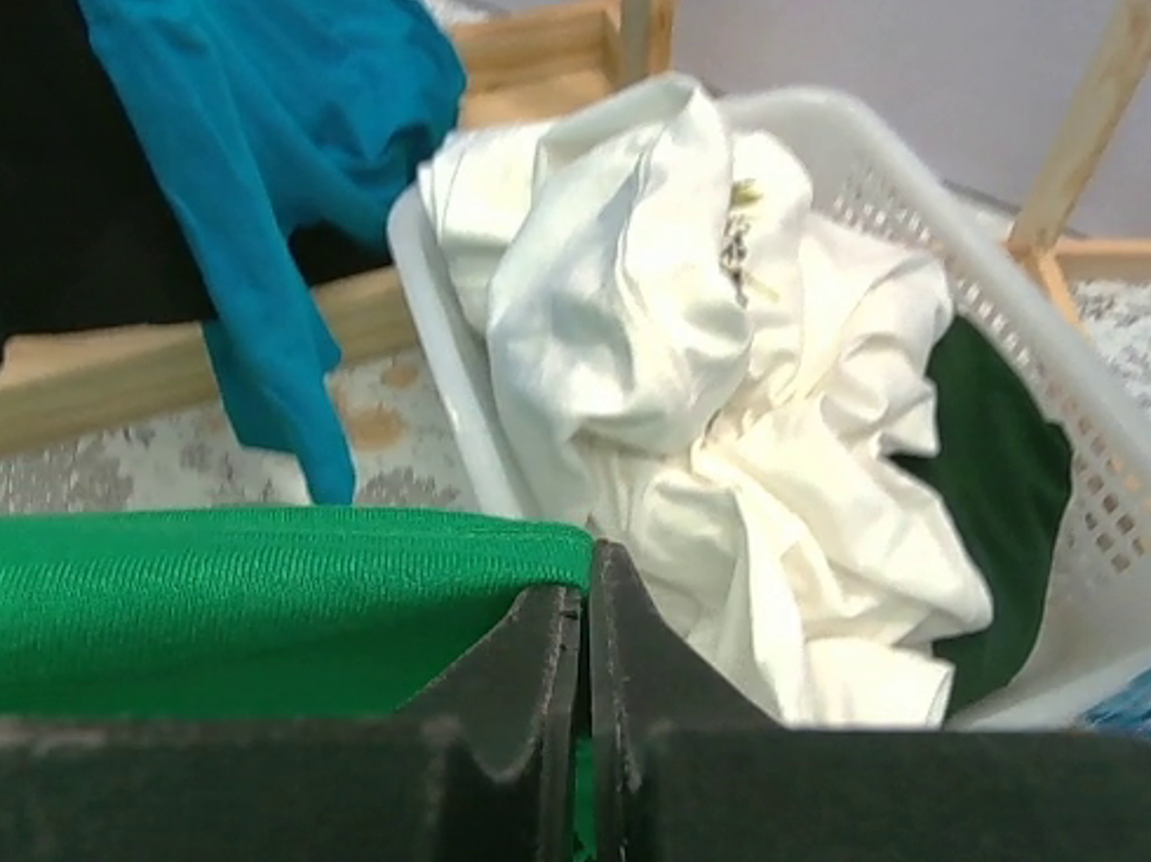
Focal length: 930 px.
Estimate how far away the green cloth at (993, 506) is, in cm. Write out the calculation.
Physical span ≈ 16.0 cm
Endpoints: (958, 317), (1023, 664)
Apparent span = sqrt((1023 - 958)^2 + (664 - 317)^2) = 353 px
Depth = focal length * physical span / apparent span = 930 * 16.0 / 353 = 42.2 cm
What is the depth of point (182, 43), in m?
0.257
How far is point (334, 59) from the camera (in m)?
0.507
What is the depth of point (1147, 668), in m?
0.316
